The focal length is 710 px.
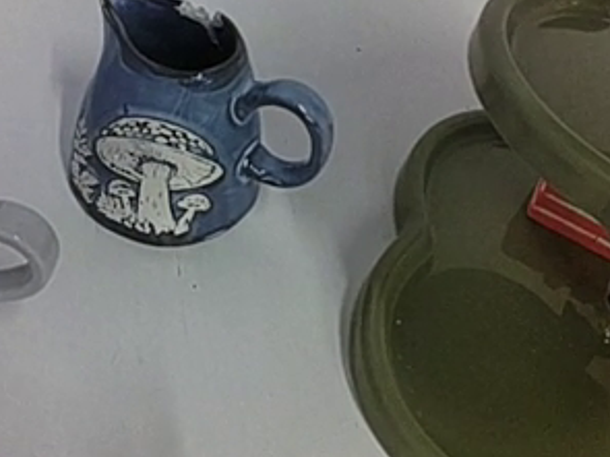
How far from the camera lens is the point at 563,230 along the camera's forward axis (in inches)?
14.18

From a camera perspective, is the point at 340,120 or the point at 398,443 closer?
the point at 398,443

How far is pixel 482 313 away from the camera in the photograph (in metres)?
0.326

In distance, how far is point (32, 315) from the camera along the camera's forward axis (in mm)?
280

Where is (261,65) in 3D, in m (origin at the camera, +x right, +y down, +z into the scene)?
(-0.026, -0.097, 0.412)

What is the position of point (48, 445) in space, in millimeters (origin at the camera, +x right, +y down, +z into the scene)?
(-97, 84, 248)

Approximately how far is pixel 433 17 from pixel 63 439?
379 millimetres

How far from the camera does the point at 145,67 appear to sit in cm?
26.7

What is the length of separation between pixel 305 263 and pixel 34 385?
0.135m

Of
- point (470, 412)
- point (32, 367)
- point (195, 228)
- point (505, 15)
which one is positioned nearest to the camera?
point (505, 15)

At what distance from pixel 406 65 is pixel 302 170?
0.177m

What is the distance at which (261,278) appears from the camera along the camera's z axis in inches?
12.56

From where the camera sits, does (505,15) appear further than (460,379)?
No

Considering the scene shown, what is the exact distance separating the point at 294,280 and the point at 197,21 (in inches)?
4.87

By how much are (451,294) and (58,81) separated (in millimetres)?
238

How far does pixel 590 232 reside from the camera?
0.354 metres

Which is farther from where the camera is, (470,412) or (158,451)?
(470,412)

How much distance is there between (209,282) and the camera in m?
0.311

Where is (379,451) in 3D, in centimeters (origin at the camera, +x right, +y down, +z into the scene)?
(3.0, 9.2, 27.8)

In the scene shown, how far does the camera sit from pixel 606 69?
0.837ft

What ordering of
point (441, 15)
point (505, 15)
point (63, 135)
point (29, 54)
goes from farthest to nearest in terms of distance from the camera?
point (441, 15) → point (29, 54) → point (63, 135) → point (505, 15)

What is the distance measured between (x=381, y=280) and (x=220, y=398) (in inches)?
3.51

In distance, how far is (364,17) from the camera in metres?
0.468
